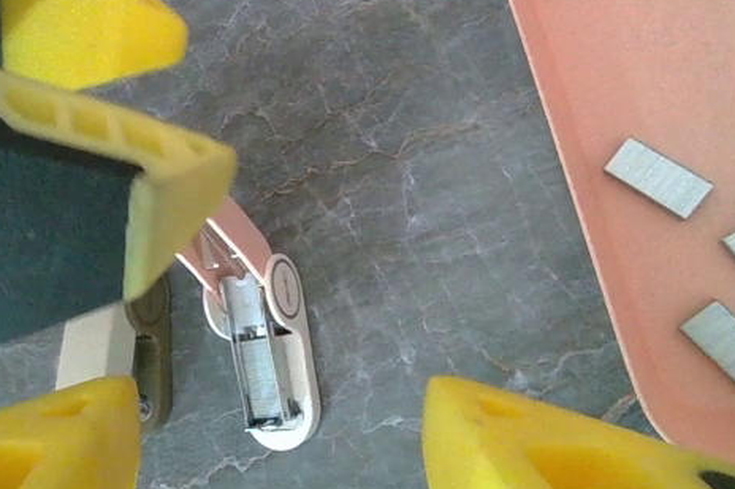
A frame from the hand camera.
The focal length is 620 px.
**Question:** Grasp planning: width of the staples (millimetres)? Reply in plain English.
**Answer:** The true width of the staples is 13 millimeters.

**Question:** How far away does the salmon-pink tray sit from the point where this was shot (millimetres)? Reply in plain English.
**Answer:** The camera is separated from the salmon-pink tray by 199 millimeters.

**Question:** Tell me the distance from the viewpoint to the small white-and-pink stapler. Answer in millimetres. Reply in plain English.
**Answer:** The distance between the lens and the small white-and-pink stapler is 211 millimeters.

**Question:** In the actual world, the staples at (658, 179) are how far from the salmon-pink tray at (559, 37) (millimetres)? Reply in plain English.
**Answer:** The distance from the staples to the salmon-pink tray is 54 millimeters.

